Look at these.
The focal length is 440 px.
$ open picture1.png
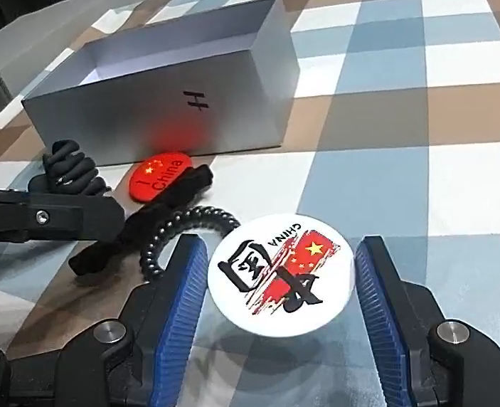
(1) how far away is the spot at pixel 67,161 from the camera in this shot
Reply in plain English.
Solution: The z-distance from the camera to the spot at pixel 67,161 is 24.1 cm.
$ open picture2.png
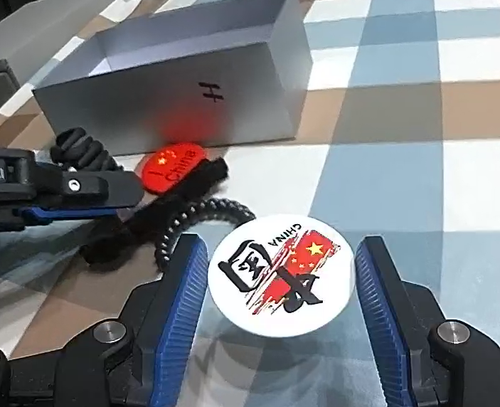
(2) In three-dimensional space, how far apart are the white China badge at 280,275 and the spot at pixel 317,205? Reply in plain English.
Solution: The segment joining the white China badge at 280,275 and the spot at pixel 317,205 has a length of 9.7 cm.
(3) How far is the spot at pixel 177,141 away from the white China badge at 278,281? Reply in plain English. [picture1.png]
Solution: distance from the spot at pixel 177,141 to the white China badge at 278,281 is roughly 17.3 cm
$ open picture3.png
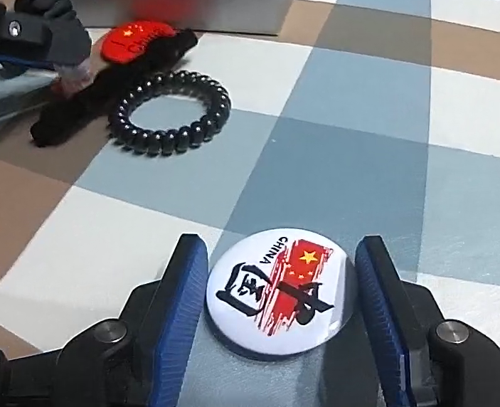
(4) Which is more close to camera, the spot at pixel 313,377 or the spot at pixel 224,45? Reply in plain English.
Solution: In the comparison between the spot at pixel 313,377 and the spot at pixel 224,45, the closer to the camera is the spot at pixel 313,377.
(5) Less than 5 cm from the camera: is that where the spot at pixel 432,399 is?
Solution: no
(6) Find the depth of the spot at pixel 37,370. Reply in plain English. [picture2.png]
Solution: The depth of the spot at pixel 37,370 is 7.5 cm.
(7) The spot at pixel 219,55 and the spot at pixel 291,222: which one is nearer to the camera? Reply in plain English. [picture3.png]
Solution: Comparing the spot at pixel 219,55 with the spot at pixel 291,222, the nearer to the camera is the spot at pixel 291,222.
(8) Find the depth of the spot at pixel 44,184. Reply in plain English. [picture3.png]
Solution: The spot at pixel 44,184 is at a depth of 16.3 cm.
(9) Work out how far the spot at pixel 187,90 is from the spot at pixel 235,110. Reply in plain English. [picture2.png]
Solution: Going straight from the spot at pixel 187,90 to the spot at pixel 235,110 covers 3.1 cm.
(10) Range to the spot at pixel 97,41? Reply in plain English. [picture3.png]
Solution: The depth of the spot at pixel 97,41 is 23.9 cm.
